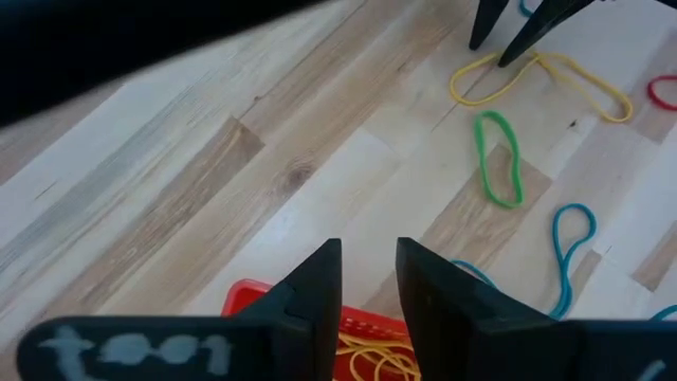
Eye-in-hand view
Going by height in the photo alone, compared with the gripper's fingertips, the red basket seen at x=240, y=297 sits lower.
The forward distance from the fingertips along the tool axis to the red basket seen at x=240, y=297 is 5 centimetres.
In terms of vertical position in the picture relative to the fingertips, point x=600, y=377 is further down.
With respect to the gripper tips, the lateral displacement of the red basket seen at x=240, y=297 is 6 centimetres left.
